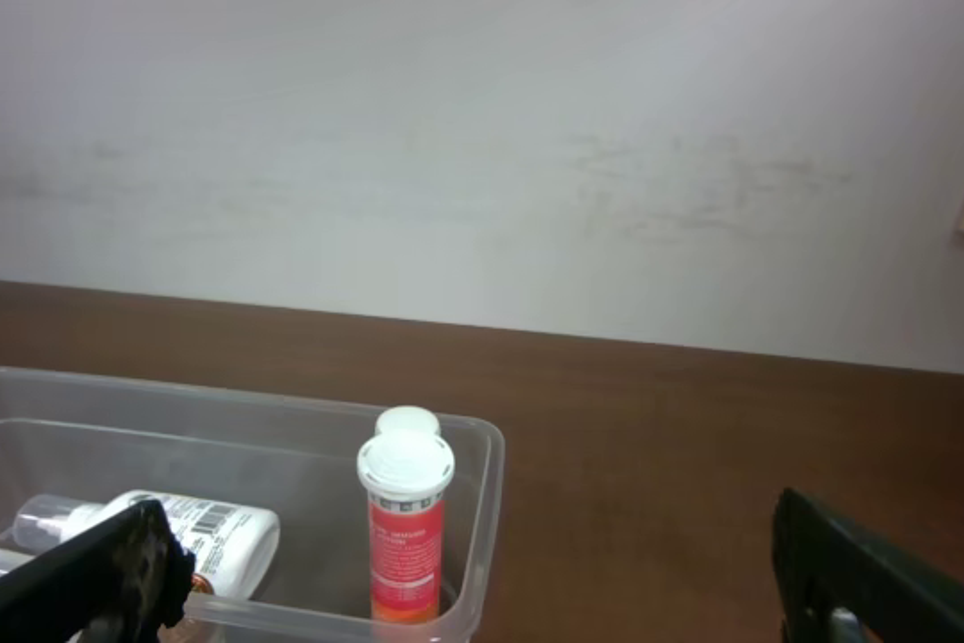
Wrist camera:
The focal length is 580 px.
Question: Please report the left/right offset of the container @ 13,434 from the gripper. (Unit: centimeters)
Answer: left: 27.2

Question: The container @ 13,434: still ahead of the fingertips after they advance 10 centimeters in the direction they face?
Answer: Yes

